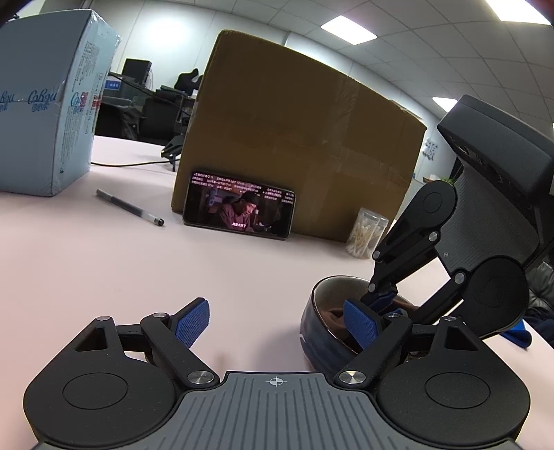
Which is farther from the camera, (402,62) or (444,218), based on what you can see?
(402,62)

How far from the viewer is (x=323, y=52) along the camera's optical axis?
3.393 metres

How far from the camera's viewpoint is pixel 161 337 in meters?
0.078

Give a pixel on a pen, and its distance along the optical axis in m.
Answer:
[128, 208], 0.318 m

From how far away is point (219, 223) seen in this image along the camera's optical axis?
35.8 centimetres

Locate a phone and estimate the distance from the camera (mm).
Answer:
(239, 215), 367 mm

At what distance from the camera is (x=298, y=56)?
30.9 centimetres

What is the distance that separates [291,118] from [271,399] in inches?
14.42

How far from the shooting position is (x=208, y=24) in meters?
2.771

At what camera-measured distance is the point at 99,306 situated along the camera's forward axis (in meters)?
0.160

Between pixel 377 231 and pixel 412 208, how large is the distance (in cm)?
25.5

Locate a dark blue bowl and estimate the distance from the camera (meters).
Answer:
(317, 334), 0.155 meters

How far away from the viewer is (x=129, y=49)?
2580mm

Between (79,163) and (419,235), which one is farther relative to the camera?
(79,163)

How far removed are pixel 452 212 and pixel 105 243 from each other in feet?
1.053

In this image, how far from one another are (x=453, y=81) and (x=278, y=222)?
402.4 centimetres

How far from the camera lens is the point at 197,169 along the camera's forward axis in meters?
0.346

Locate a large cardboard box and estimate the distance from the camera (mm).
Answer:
(294, 149), 374 mm

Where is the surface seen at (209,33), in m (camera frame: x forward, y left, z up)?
(2.852, 1.017, 3.081)

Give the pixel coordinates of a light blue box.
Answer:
(45, 121)

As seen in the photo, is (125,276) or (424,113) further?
(424,113)

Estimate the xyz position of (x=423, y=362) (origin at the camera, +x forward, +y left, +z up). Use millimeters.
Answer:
(62, -43, -37)
